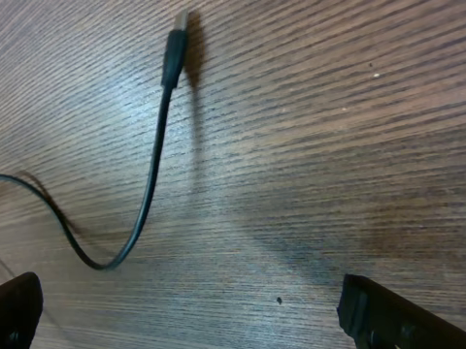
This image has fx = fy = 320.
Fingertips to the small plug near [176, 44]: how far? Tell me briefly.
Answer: Roughly 89 mm.
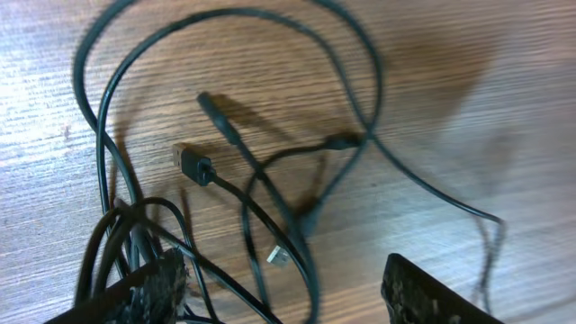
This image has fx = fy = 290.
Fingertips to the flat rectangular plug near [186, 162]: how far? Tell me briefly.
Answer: Roughly 90 mm.
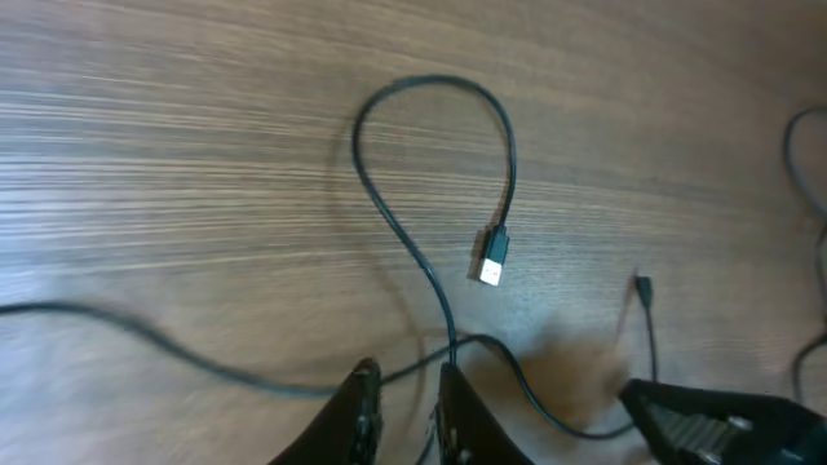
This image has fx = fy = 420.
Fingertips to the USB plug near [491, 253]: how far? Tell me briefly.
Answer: Roughly 152 mm.
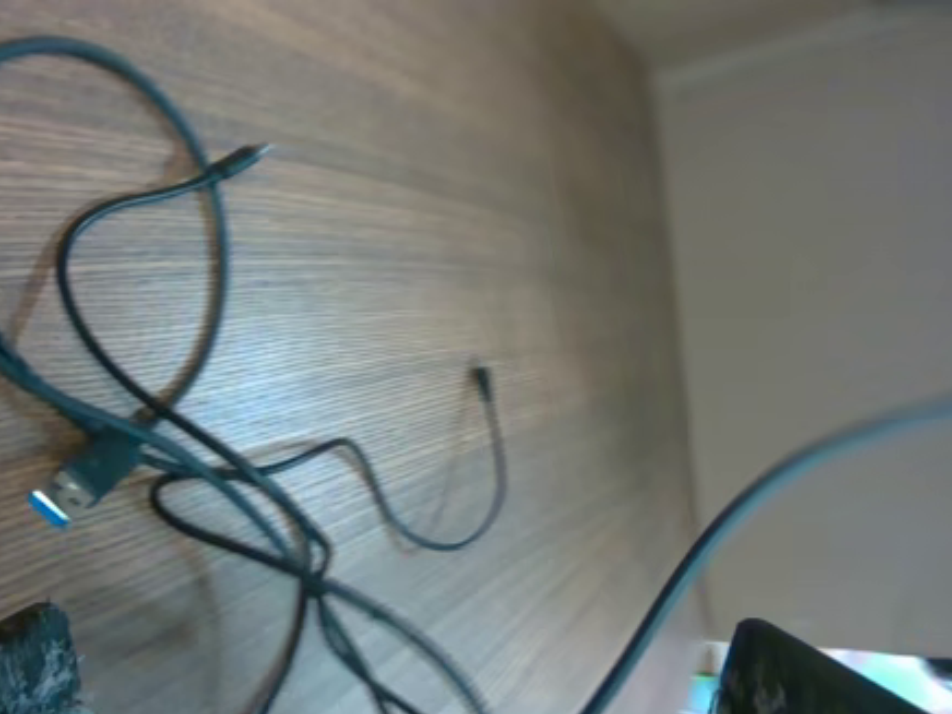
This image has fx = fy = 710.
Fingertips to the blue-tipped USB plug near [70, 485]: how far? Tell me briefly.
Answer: Roughly 136 mm.
